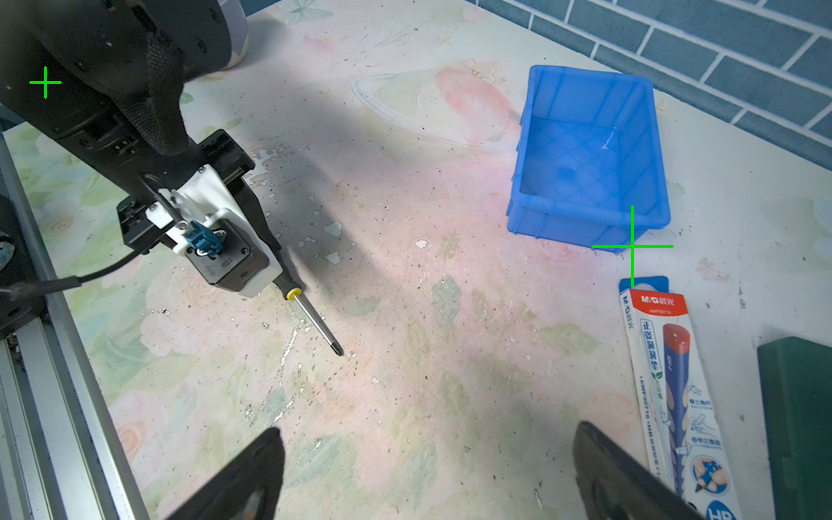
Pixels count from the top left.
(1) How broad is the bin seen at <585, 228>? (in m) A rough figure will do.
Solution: About 0.14 m, judging by the image.
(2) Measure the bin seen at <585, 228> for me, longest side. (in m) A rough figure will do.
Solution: Roughly 0.20 m.
